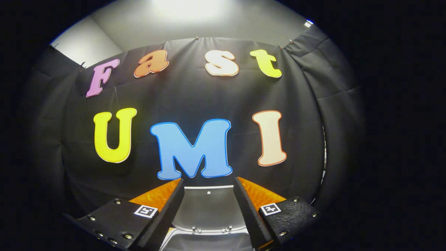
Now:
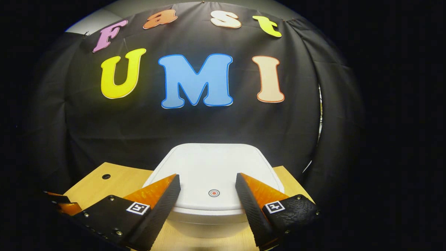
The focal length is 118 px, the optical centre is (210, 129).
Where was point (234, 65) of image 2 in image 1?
[233, 130]
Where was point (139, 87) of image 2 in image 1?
[133, 154]
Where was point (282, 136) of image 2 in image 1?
[285, 192]
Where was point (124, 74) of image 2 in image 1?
[116, 138]
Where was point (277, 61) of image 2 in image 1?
[278, 115]
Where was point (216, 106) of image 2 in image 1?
[214, 176]
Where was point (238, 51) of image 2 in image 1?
[236, 109]
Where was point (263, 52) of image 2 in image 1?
[264, 105]
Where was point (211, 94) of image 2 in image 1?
[208, 166]
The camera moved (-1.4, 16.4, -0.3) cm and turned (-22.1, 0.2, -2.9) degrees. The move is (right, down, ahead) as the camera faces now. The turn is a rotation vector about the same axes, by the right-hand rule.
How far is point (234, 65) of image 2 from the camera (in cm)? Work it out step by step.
In image 1: (233, 130)
Lens distortion: too large to triangulate
Depth: about 47.9 cm
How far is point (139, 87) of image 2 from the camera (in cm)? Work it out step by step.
In image 1: (133, 154)
Lens distortion: too large to triangulate
Depth: about 45.7 cm
